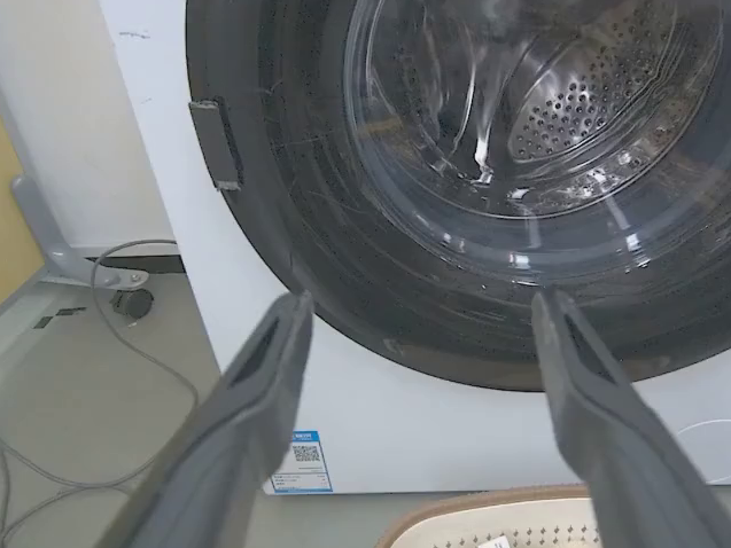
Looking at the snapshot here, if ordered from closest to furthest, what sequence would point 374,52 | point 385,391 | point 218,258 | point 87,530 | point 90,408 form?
point 374,52, point 218,258, point 385,391, point 87,530, point 90,408

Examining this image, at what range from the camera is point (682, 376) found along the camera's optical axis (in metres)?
0.502

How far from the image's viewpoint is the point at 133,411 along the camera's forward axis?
0.880 metres

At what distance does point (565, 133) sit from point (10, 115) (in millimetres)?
980

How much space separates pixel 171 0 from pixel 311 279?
8.36 inches

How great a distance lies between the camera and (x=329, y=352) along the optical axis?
529 millimetres

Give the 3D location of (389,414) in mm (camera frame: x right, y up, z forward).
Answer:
(23, -143, 571)

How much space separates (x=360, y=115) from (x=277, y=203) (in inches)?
3.58

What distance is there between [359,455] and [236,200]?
1.090 feet

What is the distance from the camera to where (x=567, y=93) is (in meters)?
0.420

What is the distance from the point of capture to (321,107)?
40.6 cm

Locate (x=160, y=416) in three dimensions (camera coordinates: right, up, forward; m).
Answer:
(-0.301, -0.211, 0.863)

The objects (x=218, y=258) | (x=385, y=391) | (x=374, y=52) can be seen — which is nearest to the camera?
(x=374, y=52)

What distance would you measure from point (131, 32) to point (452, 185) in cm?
25.5

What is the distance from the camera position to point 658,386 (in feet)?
1.677

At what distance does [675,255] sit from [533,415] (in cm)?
22.0

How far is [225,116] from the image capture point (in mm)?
380

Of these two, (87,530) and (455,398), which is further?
(87,530)

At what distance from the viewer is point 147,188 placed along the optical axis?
108.0 cm

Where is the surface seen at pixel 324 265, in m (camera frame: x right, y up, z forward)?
(-0.033, 0.006, 0.445)

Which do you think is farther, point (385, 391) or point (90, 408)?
point (90, 408)

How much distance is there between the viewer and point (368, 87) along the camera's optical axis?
0.414 metres
